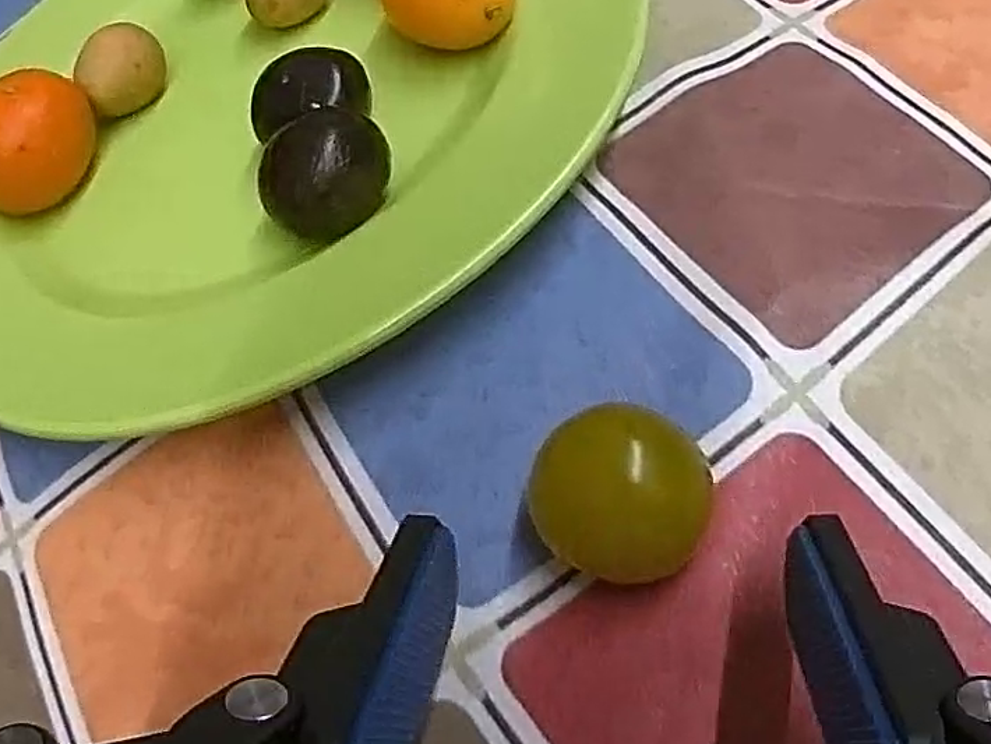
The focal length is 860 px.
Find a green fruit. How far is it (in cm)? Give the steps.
Position in the image: (621, 492)
Edge pixels: (535, 455), (706, 531)
Size in the image = sqrt((706 - 535)^2 + (531 - 455)^2) = 187 px
Real size ≈ 2.9 cm
Distance from the camera = focal length * real size / size in the image = 860 * 2.9 / 187 = 13.3 cm
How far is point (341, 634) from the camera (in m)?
0.091
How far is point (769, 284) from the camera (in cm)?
16.7
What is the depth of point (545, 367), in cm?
16.1
